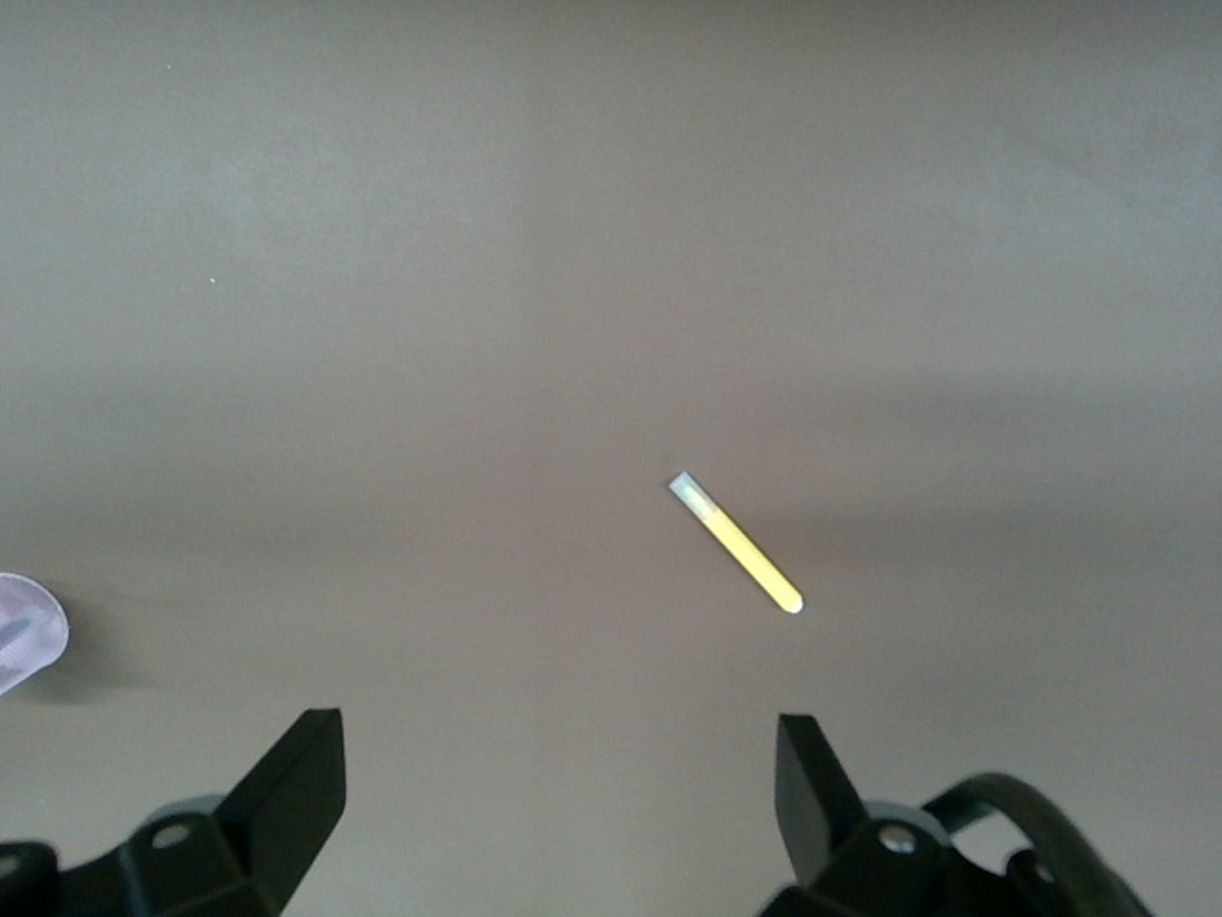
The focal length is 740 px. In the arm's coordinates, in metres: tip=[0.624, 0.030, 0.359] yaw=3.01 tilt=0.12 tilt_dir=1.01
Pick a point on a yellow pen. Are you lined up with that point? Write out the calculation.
Yellow pen: at (739, 545)
Spot straight below the gripper: (620, 432)
Error right in the image ≈ 0.084 m
Error up in the image ≈ -0.080 m
Image right, in the arm's axes = (cos(yaw), sin(yaw)) = (cos(3.01), sin(3.01)) = (-0.991, 0.131)
Image up, in the arm's axes = (-sin(yaw), cos(yaw)) = (-0.131, -0.991)
Move = error right * image right + error up * image up = 0.084 * (-0.991, 0.131) + (-0.080) * (-0.131, -0.991) = (-0.073, 0.090) m
Goal = tip + move = (0.624, 0.030) + (-0.073, 0.090) = (0.551, 0.120) m
Length of the move = sqrt((-0.073)^2 + 0.090^2) = 0.116 m
Lined up (within 0.02 m)? 0.116 >= 0.02, so no
